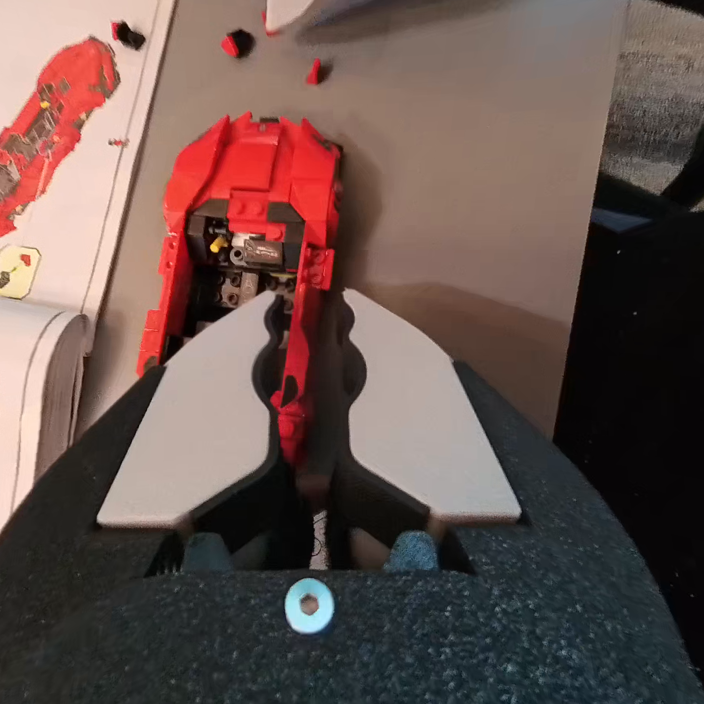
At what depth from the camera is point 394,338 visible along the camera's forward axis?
0.105 m

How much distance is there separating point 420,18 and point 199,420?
20.6cm

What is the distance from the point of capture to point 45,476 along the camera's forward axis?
6.7 cm

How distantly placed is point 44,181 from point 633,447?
0.285m

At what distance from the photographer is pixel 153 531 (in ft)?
0.202

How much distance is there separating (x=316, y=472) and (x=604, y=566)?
0.380 feet

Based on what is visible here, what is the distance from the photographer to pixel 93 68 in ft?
0.603

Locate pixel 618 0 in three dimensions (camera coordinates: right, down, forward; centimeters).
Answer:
(11.5, -15.4, 17.9)

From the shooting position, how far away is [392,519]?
0.072 metres

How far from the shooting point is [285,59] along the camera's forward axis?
0.182 meters

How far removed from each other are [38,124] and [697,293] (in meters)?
0.320

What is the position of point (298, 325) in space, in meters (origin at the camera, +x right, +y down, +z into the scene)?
(-0.020, -0.010, 0.145)

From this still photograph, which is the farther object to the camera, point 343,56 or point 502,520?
point 343,56

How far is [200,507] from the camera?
6.5 centimetres

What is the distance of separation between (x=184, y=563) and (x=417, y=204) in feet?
0.519

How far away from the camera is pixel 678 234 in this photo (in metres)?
0.214

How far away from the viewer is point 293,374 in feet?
0.474

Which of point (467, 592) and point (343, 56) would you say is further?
point (343, 56)

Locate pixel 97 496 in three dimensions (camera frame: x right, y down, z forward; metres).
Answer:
(-0.042, 0.024, 0.065)

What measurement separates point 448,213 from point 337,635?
0.160 m
